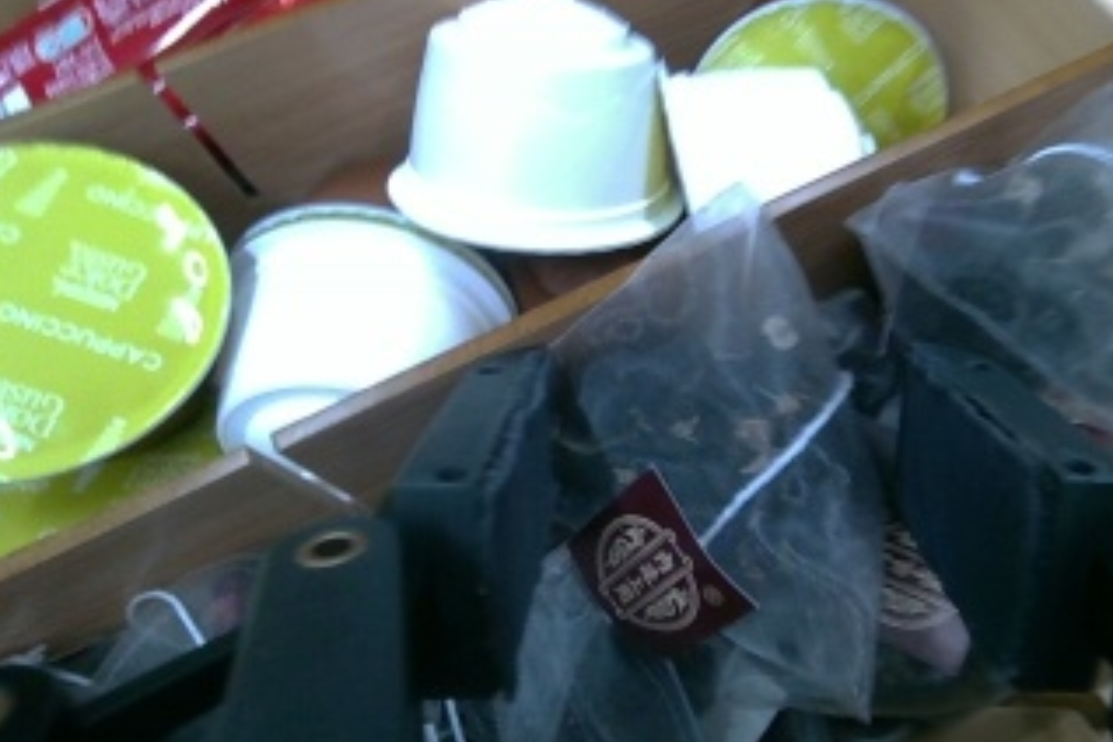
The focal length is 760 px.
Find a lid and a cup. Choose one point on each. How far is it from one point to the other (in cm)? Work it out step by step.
Lid: at (71, 250), depth ~ 11.1 cm
Cup: at (533, 169), depth ~ 11.9 cm
Offset across the image ~ 6.8 cm
Depth offset = 11.9 - 11.1 = 0.8 cm
Distance = sqrt(offset across the image**2 + depth offset**2) = sqrt(6.8**2 + 0.8**2) = 6.8 cm
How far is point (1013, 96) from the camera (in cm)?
11.1
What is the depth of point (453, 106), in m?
0.121
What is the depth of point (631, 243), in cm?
12.5
